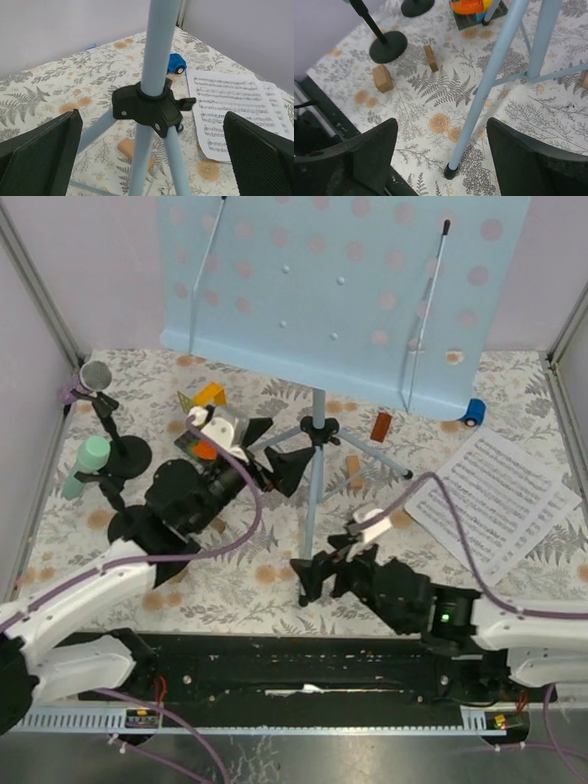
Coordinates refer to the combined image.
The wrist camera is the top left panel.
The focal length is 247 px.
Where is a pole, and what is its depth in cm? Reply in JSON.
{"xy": [164, 6], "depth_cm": 16.0}
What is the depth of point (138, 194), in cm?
31.6
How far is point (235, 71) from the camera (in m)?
0.726
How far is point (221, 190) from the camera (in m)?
0.436
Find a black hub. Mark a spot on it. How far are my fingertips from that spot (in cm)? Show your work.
Where the fingertips would meet: at (150, 114), depth ≈ 14.9 cm
Black hub: at (147, 106), depth ≈ 20.1 cm
Forward = object depth - fingertip depth = 20.1 - 14.9 = 5.2 cm
Right of the fingertips ≈ -0.3 cm
Down from the fingertips ≈ 0.0 cm
Straight-line distance = sqrt(forward^2 + right^2 + down^2) = sqrt(5.2^2 + (-0.3)^2 + 0.0^2) = 5.2 cm
